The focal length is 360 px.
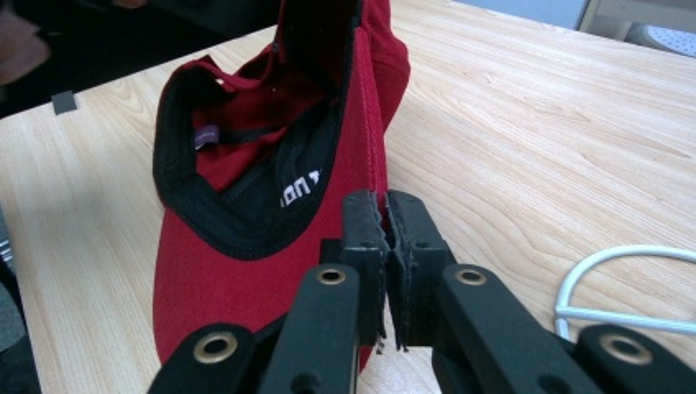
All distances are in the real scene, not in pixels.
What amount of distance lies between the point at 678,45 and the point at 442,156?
133.7 centimetres

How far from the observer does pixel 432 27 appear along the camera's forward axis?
47.7 cm

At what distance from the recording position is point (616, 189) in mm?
248

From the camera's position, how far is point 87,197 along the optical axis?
278mm

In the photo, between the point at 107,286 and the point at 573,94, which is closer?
the point at 107,286

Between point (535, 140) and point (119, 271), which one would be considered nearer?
point (119, 271)

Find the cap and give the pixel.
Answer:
(204, 279)

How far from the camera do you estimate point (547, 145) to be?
0.287 m

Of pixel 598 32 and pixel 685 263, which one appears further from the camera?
pixel 598 32

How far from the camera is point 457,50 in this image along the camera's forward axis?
422mm

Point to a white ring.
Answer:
(624, 279)

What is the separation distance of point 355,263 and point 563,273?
0.180 meters

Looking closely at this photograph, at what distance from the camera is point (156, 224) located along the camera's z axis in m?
0.252

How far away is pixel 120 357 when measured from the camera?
186 millimetres

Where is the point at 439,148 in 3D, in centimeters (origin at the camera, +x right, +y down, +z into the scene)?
(7.5, -3.9, 29.2)

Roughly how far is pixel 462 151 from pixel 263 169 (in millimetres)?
158

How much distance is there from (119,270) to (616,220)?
320mm

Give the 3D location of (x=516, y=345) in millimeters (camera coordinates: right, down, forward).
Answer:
(24, 22, 51)

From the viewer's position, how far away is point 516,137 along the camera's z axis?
297 mm
